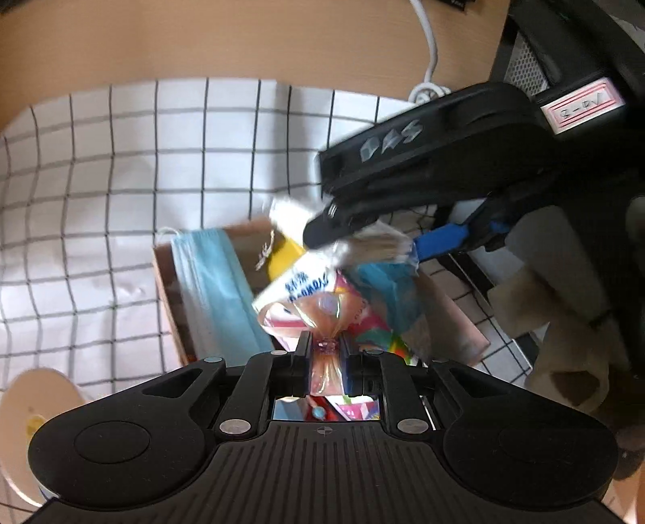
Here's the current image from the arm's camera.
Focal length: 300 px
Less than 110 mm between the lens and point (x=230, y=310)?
no
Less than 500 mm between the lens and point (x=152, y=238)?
yes
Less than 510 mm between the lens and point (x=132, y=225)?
yes
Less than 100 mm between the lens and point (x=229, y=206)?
no
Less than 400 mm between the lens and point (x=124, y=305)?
yes
